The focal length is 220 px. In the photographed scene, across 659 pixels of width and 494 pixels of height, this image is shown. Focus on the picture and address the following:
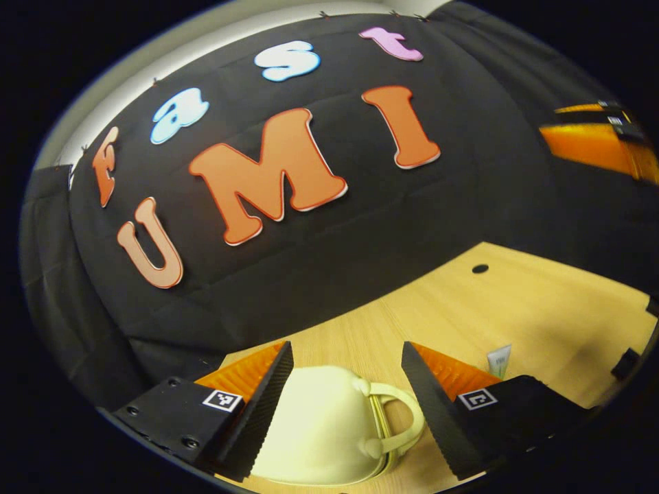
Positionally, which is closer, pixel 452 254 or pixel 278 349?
pixel 278 349

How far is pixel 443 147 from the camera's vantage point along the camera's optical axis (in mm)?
501

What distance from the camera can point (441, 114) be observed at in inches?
18.44

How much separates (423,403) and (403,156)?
0.59 m

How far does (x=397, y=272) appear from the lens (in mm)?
618

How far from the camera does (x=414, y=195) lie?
0.55 m

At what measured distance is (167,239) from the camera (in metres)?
0.51

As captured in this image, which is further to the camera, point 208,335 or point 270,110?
point 208,335

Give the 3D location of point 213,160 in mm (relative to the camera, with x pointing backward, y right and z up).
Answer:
(-474, -305, 253)

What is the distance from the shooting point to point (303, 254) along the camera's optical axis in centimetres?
58.3

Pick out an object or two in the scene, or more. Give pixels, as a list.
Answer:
- small pale tube (499,360)
- wooden counter (525,309)
- small cream suitcase (319,425)

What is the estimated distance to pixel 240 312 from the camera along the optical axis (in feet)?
2.04

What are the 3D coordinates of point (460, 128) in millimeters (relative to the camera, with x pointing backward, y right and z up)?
(-475, 378, 405)

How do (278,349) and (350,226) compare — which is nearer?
(278,349)

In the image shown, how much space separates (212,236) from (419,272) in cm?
60.8

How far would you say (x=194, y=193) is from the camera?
49.2 cm

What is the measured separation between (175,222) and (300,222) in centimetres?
36.9

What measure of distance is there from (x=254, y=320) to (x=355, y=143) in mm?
654
